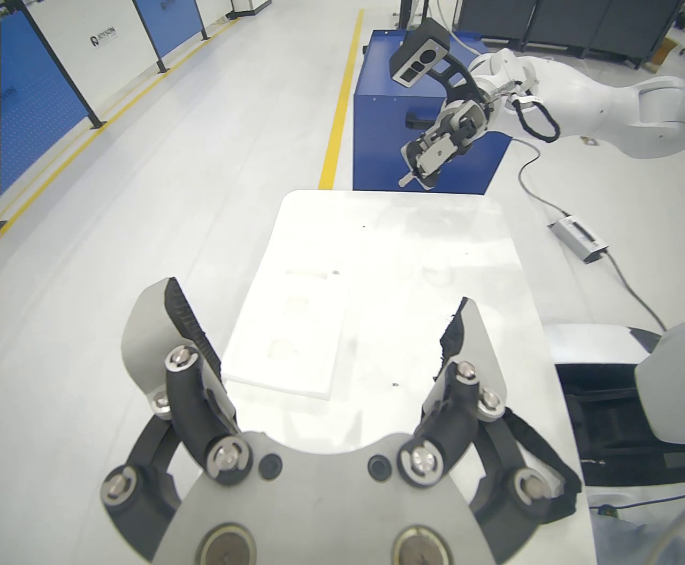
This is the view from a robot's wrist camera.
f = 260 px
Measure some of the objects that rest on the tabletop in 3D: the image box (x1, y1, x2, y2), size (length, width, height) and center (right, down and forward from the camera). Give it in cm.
white foam tray: [222, 266, 349, 400], [25.3, 19.9, 4.1], [-10.0, 8.2, 49.8] cm

